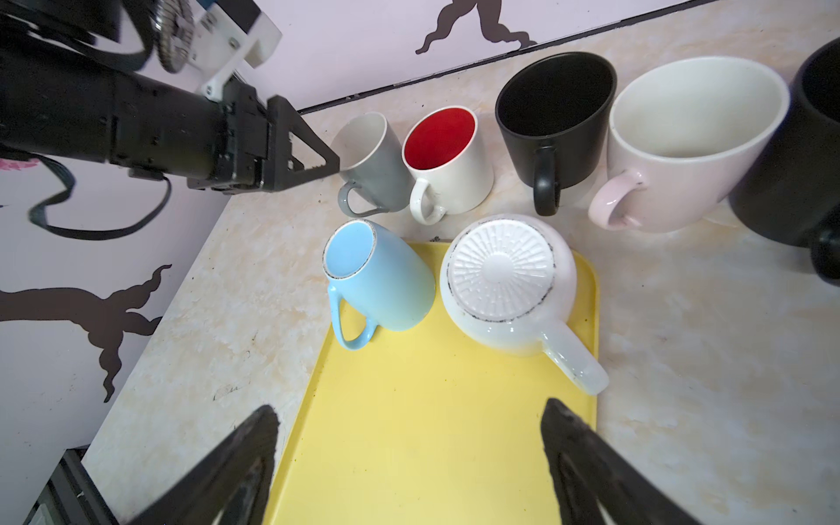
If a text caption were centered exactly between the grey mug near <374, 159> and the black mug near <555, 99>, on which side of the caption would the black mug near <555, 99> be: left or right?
Right.
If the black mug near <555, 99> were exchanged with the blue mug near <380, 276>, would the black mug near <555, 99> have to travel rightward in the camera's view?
No.
